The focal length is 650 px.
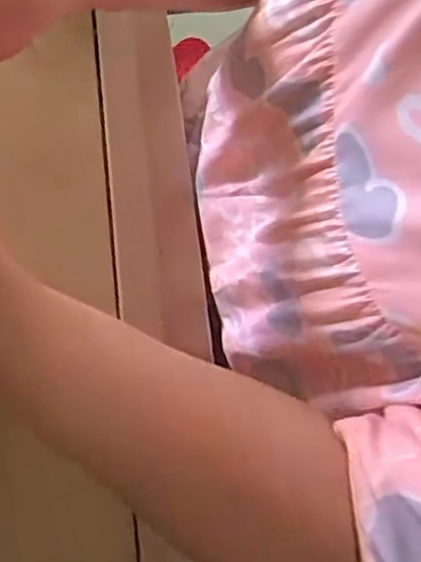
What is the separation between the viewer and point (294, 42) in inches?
13.23

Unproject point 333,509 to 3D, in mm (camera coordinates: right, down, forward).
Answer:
(46, 87, 302)

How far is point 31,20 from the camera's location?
0.31 metres

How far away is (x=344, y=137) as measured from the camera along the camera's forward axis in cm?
31.2

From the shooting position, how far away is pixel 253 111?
1.267 feet

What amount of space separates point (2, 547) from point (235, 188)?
26.4cm

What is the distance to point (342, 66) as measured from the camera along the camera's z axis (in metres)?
0.31

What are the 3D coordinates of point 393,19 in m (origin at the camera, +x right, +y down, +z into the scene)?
(0.079, -0.114, 0.280)

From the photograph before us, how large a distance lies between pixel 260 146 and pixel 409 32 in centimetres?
13.5

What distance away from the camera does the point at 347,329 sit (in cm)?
31.8

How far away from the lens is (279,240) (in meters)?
0.37

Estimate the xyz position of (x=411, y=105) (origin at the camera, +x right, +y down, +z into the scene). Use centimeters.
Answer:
(8.3, -7.5, 27.8)

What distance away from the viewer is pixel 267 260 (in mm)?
383

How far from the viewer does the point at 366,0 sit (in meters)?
0.29
